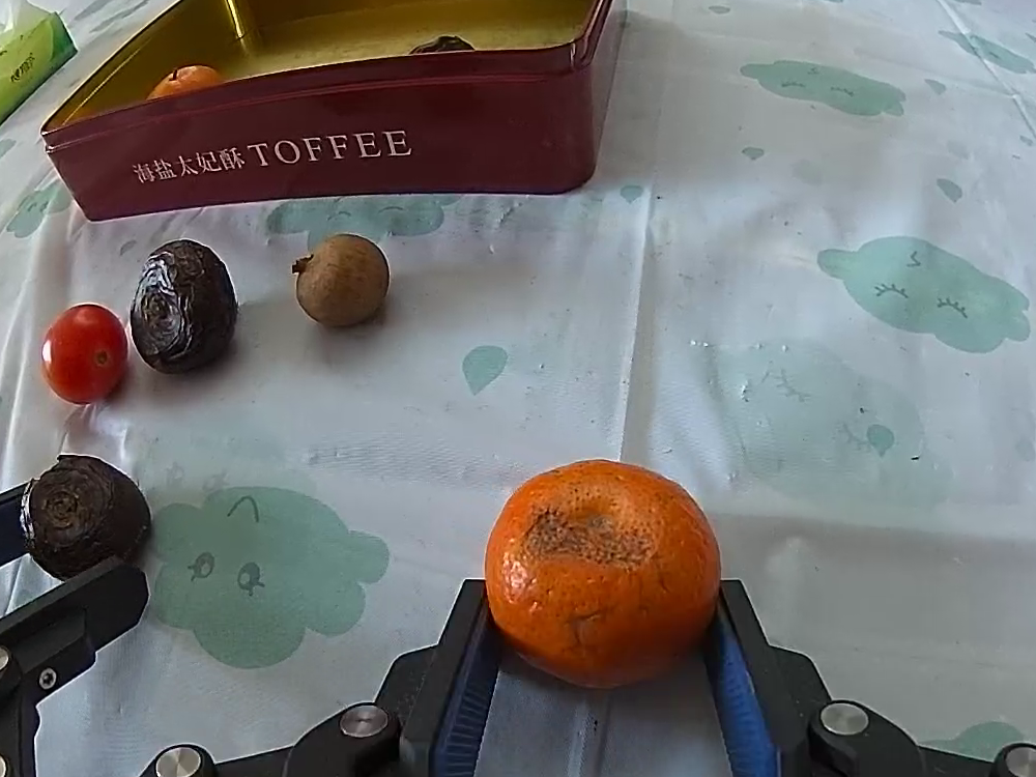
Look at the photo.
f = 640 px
Of the orange at 601,564 and the small brown fruit at 342,287, the smaller one in real life is the small brown fruit.
To place the small brown fruit at 342,287 at the tomato at 83,353, the robot would have to move it horizontally to the left in the image.
The orange at 601,564, as compared with the tomato at 83,353, is found further to the right in the image.
toward the orange at 601,564, the camera-relative depth direction for the small brown fruit at 342,287: closer
The vertical direction in the picture that takes the orange at 601,564 to the tomato at 83,353 is up.
